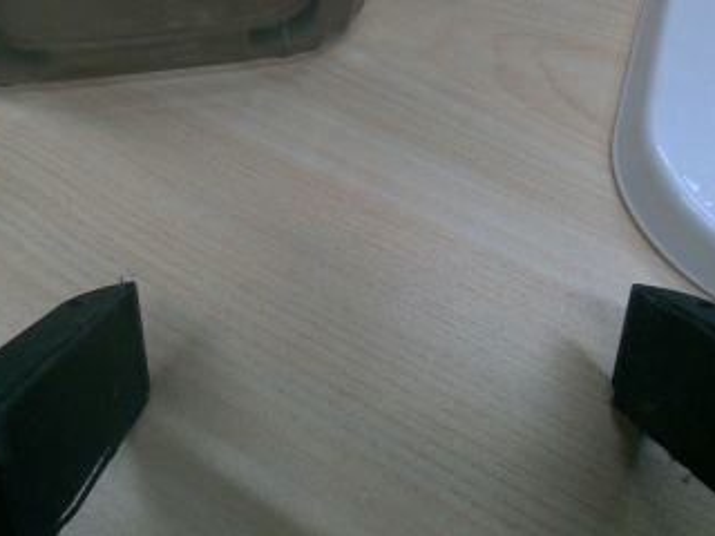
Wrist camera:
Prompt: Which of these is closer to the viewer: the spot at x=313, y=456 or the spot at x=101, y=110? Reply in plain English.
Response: The spot at x=313, y=456 is the nearer one.

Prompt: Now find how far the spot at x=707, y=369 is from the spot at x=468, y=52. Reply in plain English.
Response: I'd say 108 mm.

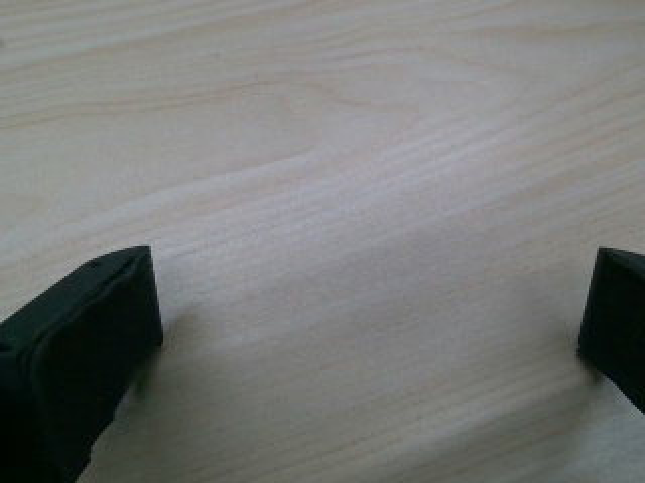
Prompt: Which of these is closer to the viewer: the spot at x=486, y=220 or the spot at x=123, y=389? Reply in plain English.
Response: The spot at x=123, y=389 is the nearer one.

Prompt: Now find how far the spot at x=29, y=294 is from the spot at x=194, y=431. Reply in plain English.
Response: I'd say 52 mm.

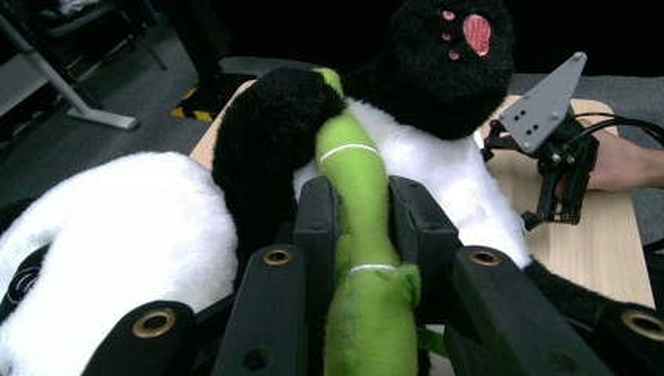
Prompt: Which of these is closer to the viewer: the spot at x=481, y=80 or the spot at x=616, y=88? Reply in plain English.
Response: The spot at x=481, y=80 is the nearer one.

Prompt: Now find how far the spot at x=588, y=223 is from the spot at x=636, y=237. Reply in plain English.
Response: I'd say 44 mm.

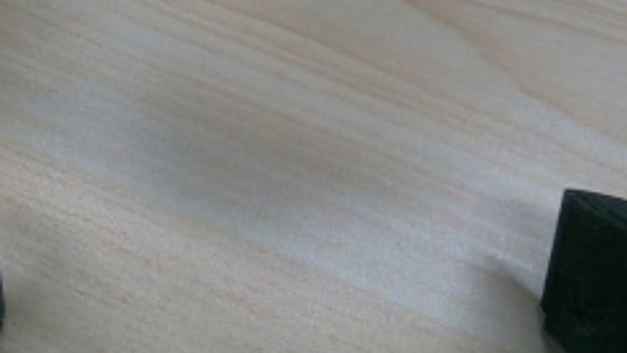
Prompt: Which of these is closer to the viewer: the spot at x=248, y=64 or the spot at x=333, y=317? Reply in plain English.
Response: The spot at x=333, y=317 is the nearer one.

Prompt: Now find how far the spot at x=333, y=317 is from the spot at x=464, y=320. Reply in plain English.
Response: I'd say 23 mm.

